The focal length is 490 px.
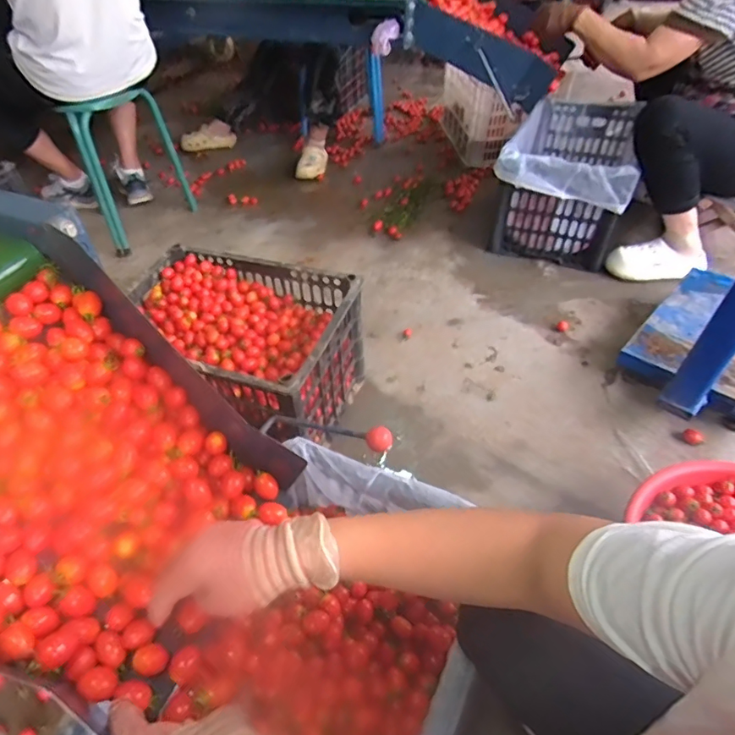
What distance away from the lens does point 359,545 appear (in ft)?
1.27

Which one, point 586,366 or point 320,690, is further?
point 586,366

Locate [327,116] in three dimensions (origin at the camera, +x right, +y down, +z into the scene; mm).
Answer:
(-151, -894, 1826)

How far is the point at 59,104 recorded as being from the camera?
137.8 centimetres

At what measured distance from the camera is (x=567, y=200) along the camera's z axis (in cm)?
139.1

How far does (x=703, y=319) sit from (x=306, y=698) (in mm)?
1156

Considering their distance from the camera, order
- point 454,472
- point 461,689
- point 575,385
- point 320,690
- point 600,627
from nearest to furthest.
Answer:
point 600,627 → point 461,689 → point 320,690 → point 454,472 → point 575,385

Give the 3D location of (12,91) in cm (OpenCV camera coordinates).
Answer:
(-112.8, -86.8, 153.0)

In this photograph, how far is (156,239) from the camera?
1704mm

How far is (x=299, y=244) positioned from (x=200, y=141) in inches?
39.04

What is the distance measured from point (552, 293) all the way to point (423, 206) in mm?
636

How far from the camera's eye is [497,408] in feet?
3.70

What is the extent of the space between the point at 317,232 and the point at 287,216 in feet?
0.52

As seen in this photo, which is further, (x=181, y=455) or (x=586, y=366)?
(x=586, y=366)

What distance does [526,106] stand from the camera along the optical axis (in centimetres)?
137.7

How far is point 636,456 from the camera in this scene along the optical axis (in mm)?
1025

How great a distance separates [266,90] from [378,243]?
3.159 ft

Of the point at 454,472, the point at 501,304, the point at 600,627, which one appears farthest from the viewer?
the point at 501,304

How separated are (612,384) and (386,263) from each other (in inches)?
27.55

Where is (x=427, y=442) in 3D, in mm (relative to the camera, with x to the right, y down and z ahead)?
(127, 167, 1067)

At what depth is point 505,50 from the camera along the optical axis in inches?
50.65

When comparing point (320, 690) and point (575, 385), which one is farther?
point (575, 385)

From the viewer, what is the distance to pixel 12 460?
457 millimetres
